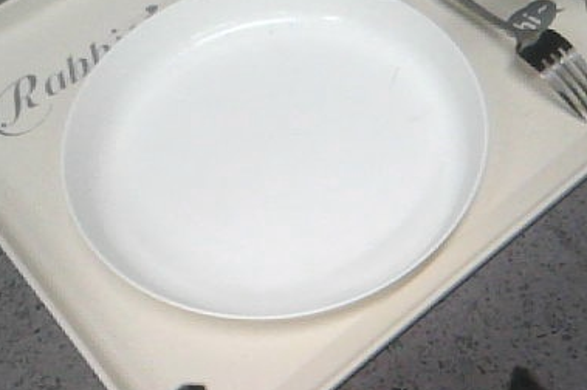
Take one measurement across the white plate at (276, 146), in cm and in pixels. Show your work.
True size ≈ 18.3 cm
Edge pixels: (62, 147), (485, 147)
Size in the image = 485 - 62 = 423 px
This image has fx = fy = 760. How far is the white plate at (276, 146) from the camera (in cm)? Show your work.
Depth = focal length · true size / size in the image = 760 · 18.3 / 423 = 32.9 cm
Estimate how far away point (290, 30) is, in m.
0.38
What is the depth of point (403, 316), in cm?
30.3
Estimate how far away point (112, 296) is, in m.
0.32
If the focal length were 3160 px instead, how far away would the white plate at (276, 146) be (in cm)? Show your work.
Depth = focal length · true size / size in the image = 3160 · 18.3 / 423 = 136.7 cm
